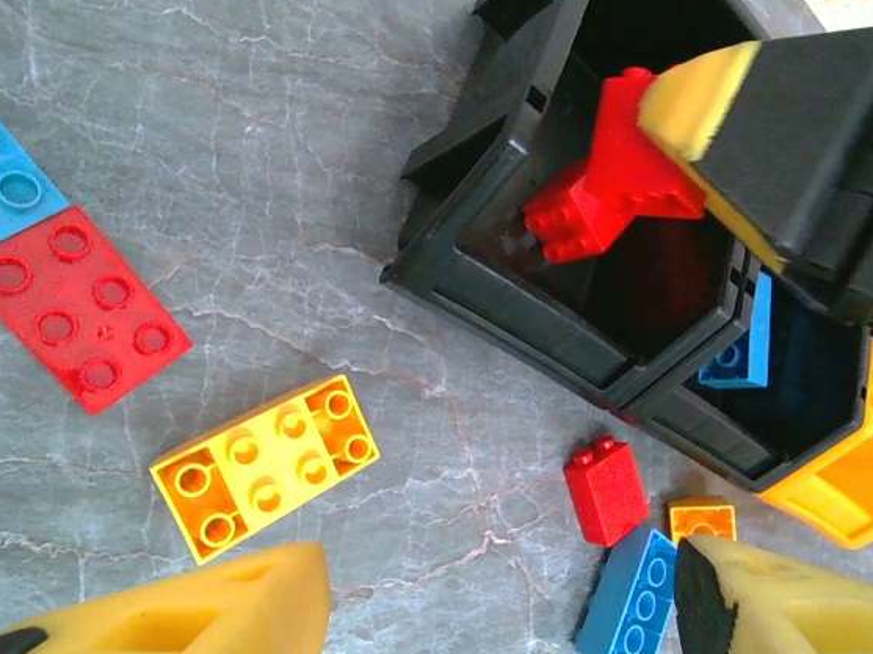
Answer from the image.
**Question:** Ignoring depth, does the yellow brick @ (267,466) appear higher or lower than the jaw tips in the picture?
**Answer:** In the picture, the yellow brick @ (267,466) appears higher than the jaw tips.

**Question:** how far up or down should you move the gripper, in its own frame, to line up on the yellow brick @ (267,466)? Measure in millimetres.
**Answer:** You'd move 44 mm down.

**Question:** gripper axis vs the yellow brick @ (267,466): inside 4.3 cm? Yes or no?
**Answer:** No.

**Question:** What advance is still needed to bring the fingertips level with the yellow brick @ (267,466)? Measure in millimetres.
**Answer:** 82 mm or so.

